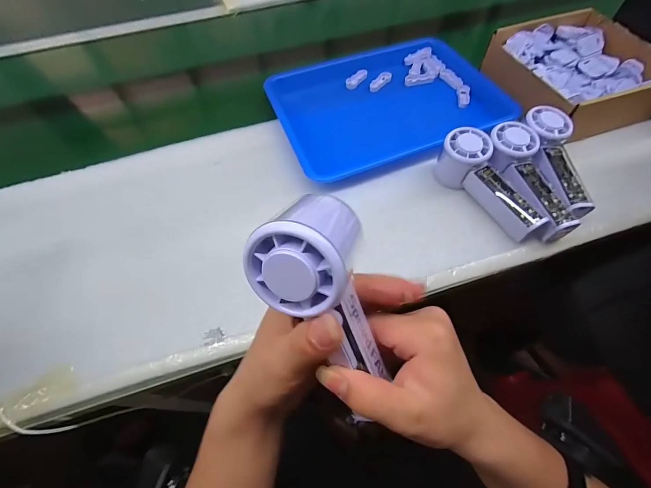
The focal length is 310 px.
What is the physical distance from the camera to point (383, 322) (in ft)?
0.749

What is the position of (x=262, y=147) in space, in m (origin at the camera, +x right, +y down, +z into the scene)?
(-0.094, -0.144, 0.468)

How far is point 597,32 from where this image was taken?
1.688 ft

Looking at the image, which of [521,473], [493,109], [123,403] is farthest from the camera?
[493,109]

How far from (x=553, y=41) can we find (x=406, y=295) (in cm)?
59.7

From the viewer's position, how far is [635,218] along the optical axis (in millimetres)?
394

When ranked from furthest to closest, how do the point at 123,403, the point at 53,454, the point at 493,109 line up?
the point at 53,454
the point at 493,109
the point at 123,403

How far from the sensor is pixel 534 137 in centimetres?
39.1

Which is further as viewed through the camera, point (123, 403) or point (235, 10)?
point (235, 10)

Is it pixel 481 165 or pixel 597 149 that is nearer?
pixel 481 165

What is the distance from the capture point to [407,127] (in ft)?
1.609

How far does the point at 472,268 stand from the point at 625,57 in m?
0.446

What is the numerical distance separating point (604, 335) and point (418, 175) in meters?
0.369

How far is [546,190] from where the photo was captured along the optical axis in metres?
0.372

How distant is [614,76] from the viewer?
48.9cm

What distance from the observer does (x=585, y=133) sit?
462 mm

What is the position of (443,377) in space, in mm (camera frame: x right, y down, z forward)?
(75, 85, 199)

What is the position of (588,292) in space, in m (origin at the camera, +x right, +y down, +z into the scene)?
(0.410, 0.075, 0.489)

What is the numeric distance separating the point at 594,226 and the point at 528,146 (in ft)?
0.429

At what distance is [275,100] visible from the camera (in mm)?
493

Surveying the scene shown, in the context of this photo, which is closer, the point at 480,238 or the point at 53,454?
the point at 480,238

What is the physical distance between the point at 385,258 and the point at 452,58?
1.380 feet

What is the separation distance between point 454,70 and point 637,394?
566 mm
